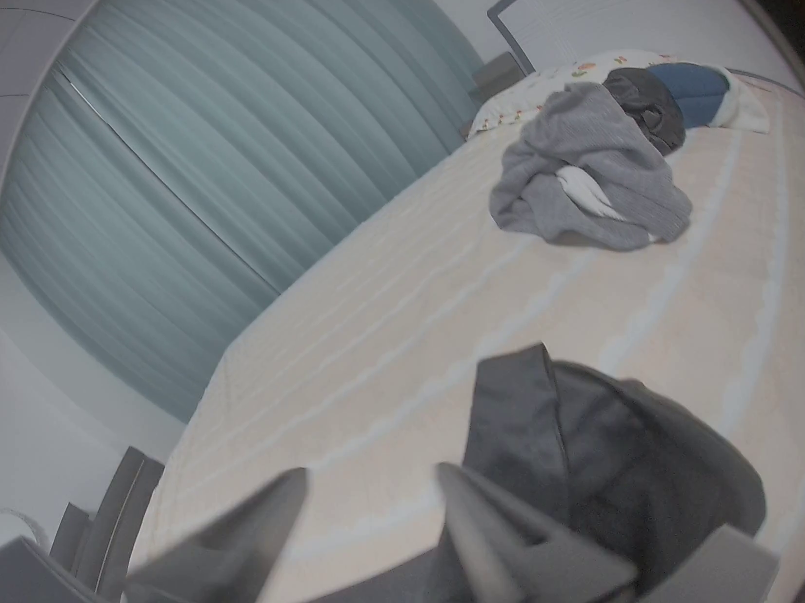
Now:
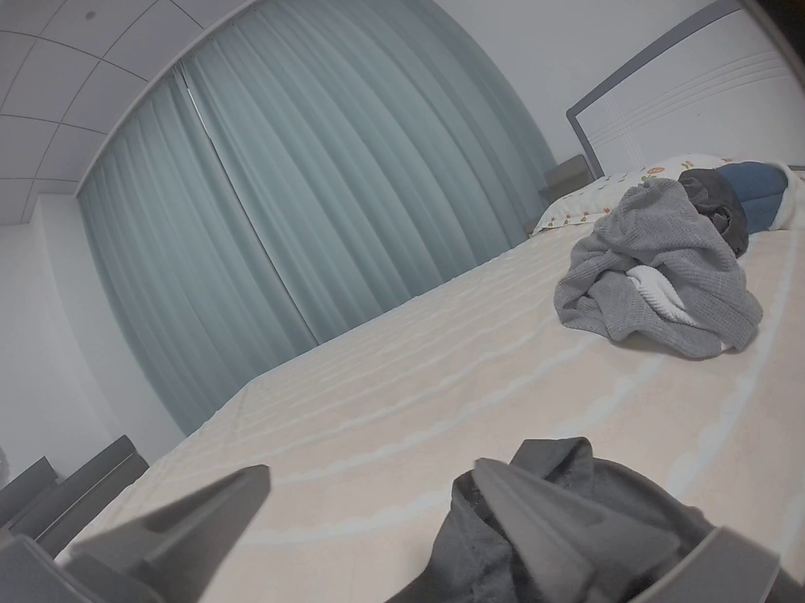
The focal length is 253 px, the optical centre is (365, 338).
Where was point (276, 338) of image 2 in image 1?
[237, 301]
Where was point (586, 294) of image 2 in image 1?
[519, 197]
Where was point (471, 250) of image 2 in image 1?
[409, 164]
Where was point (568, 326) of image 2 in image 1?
[505, 230]
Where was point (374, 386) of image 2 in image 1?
[342, 321]
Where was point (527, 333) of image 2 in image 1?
[469, 242]
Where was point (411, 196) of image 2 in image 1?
[336, 122]
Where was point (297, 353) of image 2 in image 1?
[262, 308]
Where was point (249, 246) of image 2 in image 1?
[182, 219]
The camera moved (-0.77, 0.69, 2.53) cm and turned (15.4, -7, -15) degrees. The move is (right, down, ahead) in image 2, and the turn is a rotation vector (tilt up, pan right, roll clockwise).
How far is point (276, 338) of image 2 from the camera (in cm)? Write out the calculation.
Match in image 1: (237, 301)
Lens distortion: too large to triangulate
Depth ≈ 151.1 cm
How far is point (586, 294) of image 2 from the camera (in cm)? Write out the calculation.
Match in image 1: (519, 197)
Lens distortion: too large to triangulate
Depth ≈ 22.9 cm
